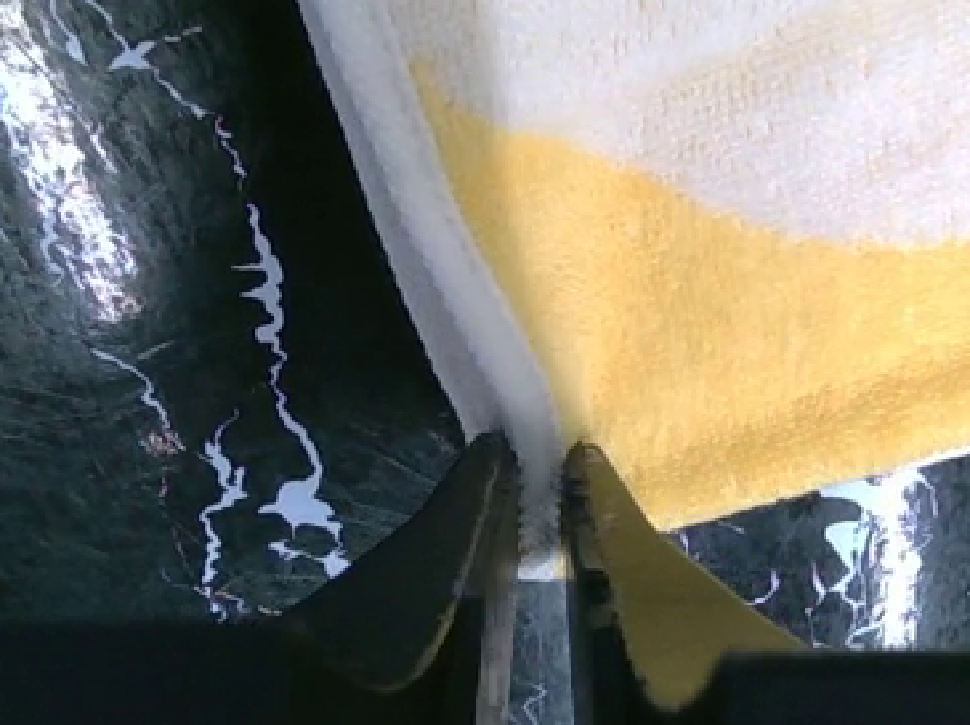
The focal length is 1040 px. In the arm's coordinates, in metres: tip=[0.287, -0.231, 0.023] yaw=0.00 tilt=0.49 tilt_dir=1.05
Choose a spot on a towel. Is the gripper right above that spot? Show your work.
Towel: pixel (854, 83)
Spot straight below the gripper: (536, 463)
Offset right in the picture ≈ 0.043 m
Offset up in the picture ≈ 0.054 m
Picture right, in the arm's axes = (cos(yaw), sin(yaw)) = (cos(0.00), sin(0.00)) = (1.000, 0.000)
Picture up, in the arm's axes = (-sin(yaw), cos(yaw)) = (0.000, 1.000)
Move = offset right · picture right + offset up · picture up = 0.043 · (1.000, 0.000) + 0.054 · (0.000, 1.000) = (0.043, 0.054) m
Goal = tip + move = (0.287, -0.231) + (0.043, 0.054) = (0.330, -0.177) m
Length of the move = √(0.043² + 0.054²) = 0.069 m
Lined up (within 0.02 m)? 0.069 ≥ 0.02, so no
